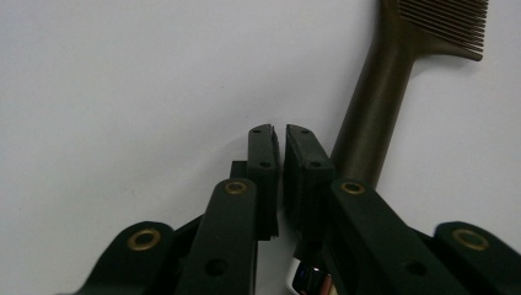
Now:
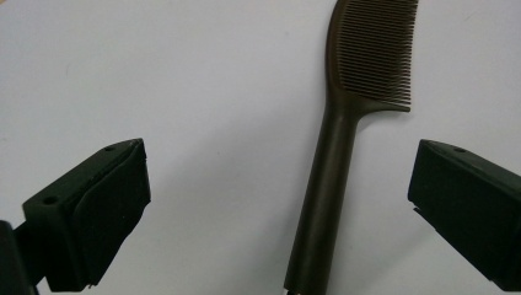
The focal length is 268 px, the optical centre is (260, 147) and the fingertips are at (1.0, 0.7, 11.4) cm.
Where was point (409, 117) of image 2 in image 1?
[476, 69]
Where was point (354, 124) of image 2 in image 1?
[410, 63]
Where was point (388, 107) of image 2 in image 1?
[455, 51]
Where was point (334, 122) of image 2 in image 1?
[387, 54]
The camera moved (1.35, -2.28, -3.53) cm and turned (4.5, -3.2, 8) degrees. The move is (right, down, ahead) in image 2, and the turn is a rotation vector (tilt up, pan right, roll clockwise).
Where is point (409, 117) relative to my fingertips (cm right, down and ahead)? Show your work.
Match in image 1: (476, 69)
Lens distortion: small
Without the rotation = (476, 69) rotated by (-4.5, 3.2, -8) degrees = (484, 58)
Disparity in x = 484 - 409 = 75 px
Pixels from centre = 484 - 260 = 224 px
Depth = (focal length · move right - pixels from centre · move ahead) / disparity = (268 · 1.35 - 224 · (-3.53)) / 75 = (361.8 - (-790.72)) / 75 = 1152.52 / 75 = 15.4 cm
Right of the camera = (x - centre x) · depth / focal length = (409 - 260) · 15.4 / 268 = 8.6 cm
Down from the camera = (y - centre y) · depth / focal length = (117 - 147) · 15.4 / 268 = -1.7 cm
From the fingertips = (right, down, depth) - fingertips = (8.6, -1.7, 15.4) - (1.0, 0.7, 11.4) = (7.6, -2.4, 4.0) cm
Between the fingers? no
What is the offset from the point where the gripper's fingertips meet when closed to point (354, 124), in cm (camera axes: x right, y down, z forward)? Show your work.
Match in image 1: (410, 63)
Lens distortion: small
Without the rotation = (410, 63) rotated by (-4.5, 3.2, -8) degrees = (414, 62)
Disparity in y = 62 - 124 = -62 px
Pixels from centre = 62 - 147 = -85 px
Depth = (focal length · move down - pixels from centre · move ahead) / disparity = (268 · (-2.28) - (-85) · (-3.53)) / (-62) = (-611.04 - 300.05) / (-62) = -911.09 / (-62) = 14.7 cm
Right of the camera = (x - centre x) · depth / focal length = (354 - 260) · 14.7 / 268 = 5.2 cm
Down from the camera = (y - centre y) · depth / focal length = (124 - 147) · 14.7 / 268 = -1.3 cm
From the fingertips = (right, down, depth) - fingertips = (5.2, -1.3, 14.7) - (1.0, 0.7, 11.4) = (4.2, -2.0, 3.3) cm
Between the fingers? no
